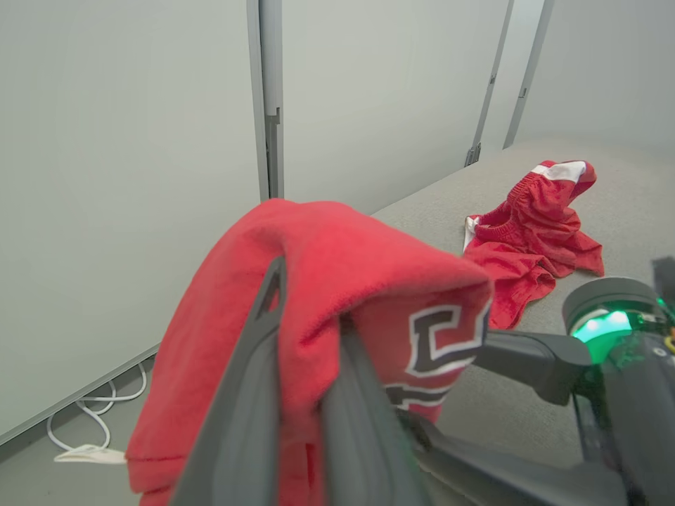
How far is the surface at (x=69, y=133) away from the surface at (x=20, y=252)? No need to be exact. 19 cm.
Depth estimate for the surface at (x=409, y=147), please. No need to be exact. 114 cm.
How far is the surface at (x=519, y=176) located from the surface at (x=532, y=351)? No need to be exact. 72 cm.
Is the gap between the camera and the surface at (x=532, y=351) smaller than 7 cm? No.
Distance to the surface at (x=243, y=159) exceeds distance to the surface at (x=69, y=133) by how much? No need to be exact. 25 cm.
